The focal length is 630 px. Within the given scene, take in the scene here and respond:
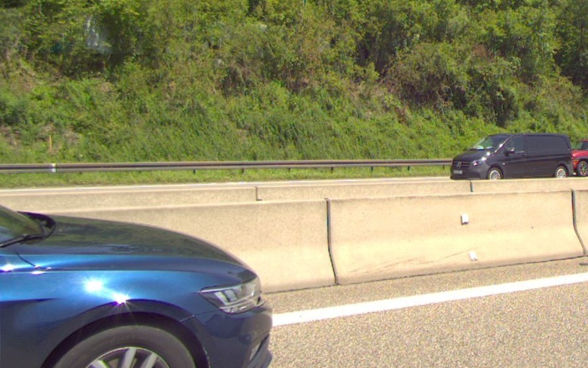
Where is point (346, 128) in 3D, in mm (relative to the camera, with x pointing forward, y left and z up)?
(35159, -2934, 2964)

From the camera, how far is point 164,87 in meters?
35.1

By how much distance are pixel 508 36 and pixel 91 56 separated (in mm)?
27672

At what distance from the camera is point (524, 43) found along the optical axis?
44.5 metres

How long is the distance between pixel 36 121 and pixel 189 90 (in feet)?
25.3

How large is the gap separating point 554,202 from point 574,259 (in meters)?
0.83

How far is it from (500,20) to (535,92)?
5.64 metres

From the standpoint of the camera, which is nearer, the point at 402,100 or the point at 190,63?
the point at 190,63

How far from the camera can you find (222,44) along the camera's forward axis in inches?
1517

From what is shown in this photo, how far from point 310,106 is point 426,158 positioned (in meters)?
9.42

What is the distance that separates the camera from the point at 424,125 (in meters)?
37.6

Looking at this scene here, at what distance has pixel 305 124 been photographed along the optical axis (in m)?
34.7

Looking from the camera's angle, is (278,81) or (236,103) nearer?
(236,103)

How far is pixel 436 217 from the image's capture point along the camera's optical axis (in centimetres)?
704

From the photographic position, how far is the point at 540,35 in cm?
4342

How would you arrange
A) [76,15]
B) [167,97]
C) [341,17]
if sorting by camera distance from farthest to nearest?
[341,17] → [167,97] → [76,15]

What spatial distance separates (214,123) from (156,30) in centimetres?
692

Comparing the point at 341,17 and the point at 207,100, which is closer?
the point at 207,100

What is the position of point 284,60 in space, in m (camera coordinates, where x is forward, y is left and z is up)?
(38.19, 0.51, 7.12)

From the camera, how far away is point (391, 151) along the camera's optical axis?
1162 inches

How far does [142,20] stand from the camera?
3255 cm

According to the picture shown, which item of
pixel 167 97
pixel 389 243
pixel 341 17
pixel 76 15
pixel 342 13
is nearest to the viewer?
pixel 389 243

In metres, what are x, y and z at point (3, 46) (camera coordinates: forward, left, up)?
(33.74, 14.17, 6.62)
